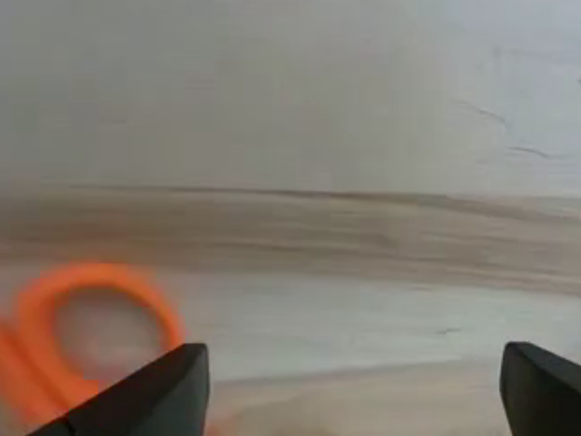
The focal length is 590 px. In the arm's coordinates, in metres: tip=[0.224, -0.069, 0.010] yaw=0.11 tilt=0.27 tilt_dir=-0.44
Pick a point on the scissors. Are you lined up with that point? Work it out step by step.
Scissors: at (40, 386)
Spot straight below the gripper: (324, 292)
Gap right in the image ≈ -0.063 m
Gap up in the image ≈ -0.013 m
Image right, in the arm's axes = (cos(yaw), sin(yaw)) = (cos(0.11), sin(0.11)) = (0.994, 0.110)
Image up, in the arm's axes = (-sin(yaw), cos(yaw)) = (-0.110, 0.994)
Move = gap right × image right + gap up × image up = -0.063 × (0.994, 0.110) + (-0.013) × (-0.110, 0.994) = (-0.061, -0.020) m
New position = tip + move = (0.224, -0.069) + (-0.061, -0.020) = (0.163, -0.089) m
Distance to move = √((-0.061)² + (-0.020)²) = 0.064 m
Lined up (within 0.02 m)? 0.064 ≥ 0.02, so no
